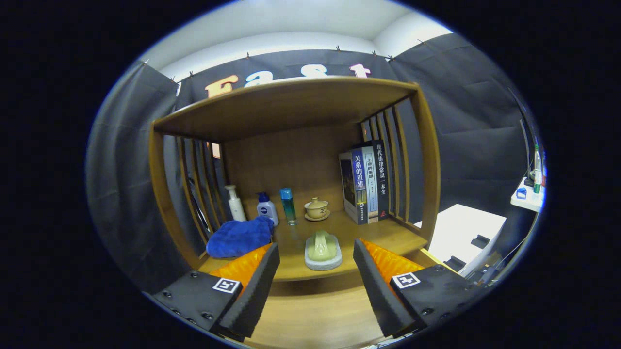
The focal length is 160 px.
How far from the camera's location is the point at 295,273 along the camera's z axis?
0.878 ft

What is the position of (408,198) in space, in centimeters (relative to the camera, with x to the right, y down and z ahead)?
(24.4, 5.2, 36.1)

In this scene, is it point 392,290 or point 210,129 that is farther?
point 210,129

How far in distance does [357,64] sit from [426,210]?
1348 millimetres

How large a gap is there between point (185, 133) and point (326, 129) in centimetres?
48.4

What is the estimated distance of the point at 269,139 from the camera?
0.561 meters

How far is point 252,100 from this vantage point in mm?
245

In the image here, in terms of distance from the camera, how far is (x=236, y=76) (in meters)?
0.838

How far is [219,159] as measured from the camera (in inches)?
20.36

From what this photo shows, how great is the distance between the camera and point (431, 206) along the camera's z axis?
0.871 ft

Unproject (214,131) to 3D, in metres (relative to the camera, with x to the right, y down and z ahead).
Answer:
(-0.293, -0.165, 0.373)

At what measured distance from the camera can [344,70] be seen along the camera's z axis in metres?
0.925

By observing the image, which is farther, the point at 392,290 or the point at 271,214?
the point at 271,214

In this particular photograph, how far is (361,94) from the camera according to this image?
0.927 feet

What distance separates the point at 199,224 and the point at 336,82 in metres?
0.490

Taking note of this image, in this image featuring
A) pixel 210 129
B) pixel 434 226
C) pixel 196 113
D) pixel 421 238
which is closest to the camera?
pixel 196 113

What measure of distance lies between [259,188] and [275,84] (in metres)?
0.455

